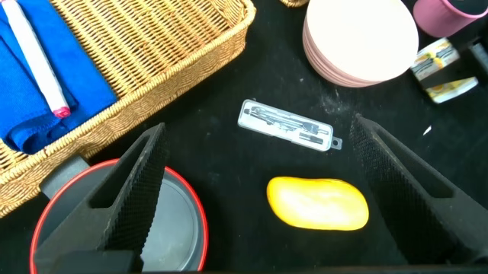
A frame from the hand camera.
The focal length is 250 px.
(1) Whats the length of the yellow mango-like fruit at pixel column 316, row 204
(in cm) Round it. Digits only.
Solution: 11
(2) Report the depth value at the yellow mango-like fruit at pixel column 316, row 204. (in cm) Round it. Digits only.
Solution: 27
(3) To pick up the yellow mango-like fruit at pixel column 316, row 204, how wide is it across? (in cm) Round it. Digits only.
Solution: 5
